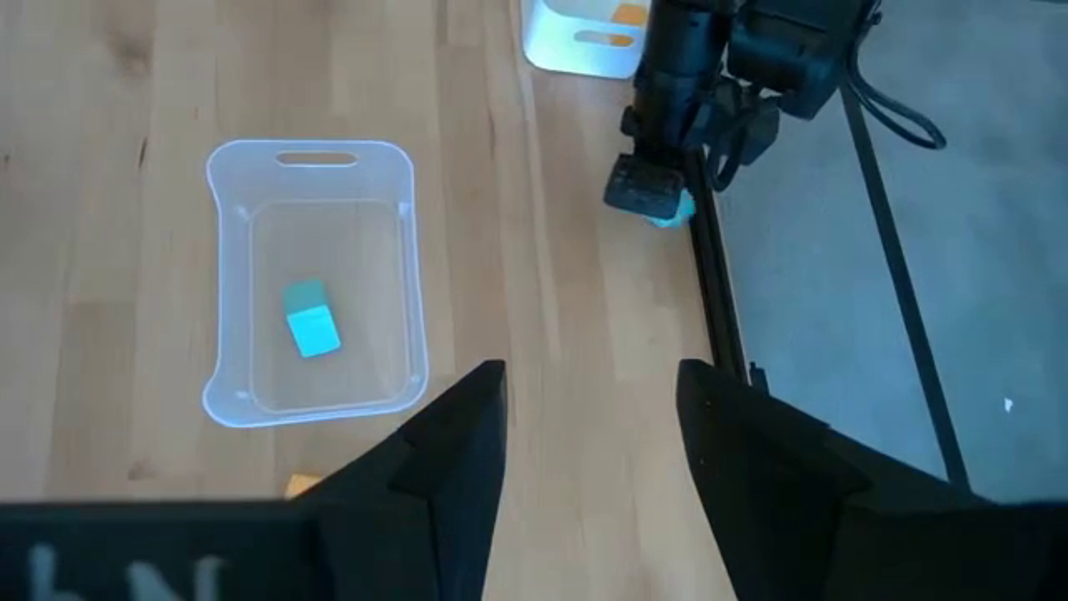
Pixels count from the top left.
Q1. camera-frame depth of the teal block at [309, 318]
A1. 40.5 centimetres

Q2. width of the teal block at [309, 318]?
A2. 3.0 centimetres

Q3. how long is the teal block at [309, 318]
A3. 5.8 centimetres

